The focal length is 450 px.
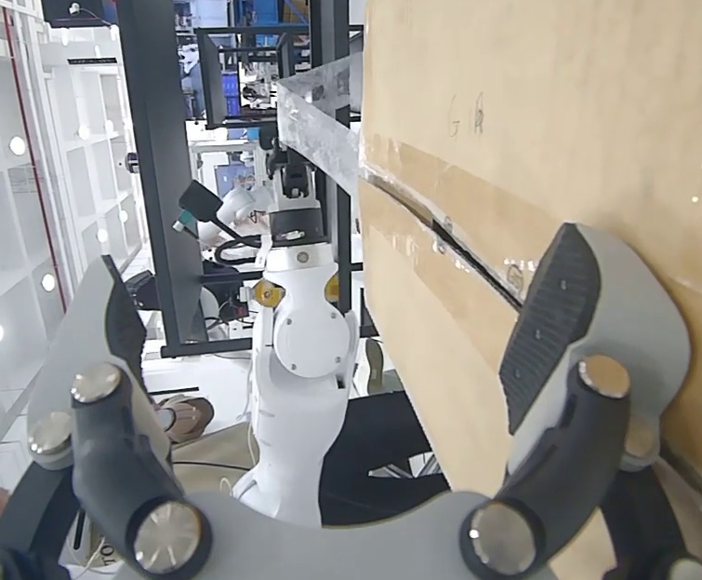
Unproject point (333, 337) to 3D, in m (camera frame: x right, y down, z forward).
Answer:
(-0.021, 0.049, 0.446)

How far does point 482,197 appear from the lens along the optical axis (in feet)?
0.54

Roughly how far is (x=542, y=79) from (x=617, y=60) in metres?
0.03

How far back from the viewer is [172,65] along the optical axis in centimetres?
83.0

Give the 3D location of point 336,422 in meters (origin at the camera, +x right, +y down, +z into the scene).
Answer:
(-0.019, 0.135, 0.483)

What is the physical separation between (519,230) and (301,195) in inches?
12.82

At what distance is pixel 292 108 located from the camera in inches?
15.77

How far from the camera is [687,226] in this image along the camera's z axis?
0.09 m

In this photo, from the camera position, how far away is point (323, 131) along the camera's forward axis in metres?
0.39

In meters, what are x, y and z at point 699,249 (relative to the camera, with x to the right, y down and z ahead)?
(0.067, -0.007, 0.084)

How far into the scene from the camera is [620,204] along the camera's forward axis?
102 mm

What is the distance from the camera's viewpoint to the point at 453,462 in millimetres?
229

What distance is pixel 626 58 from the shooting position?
0.304 ft

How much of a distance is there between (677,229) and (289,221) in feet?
1.28

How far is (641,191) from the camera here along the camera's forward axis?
97 mm
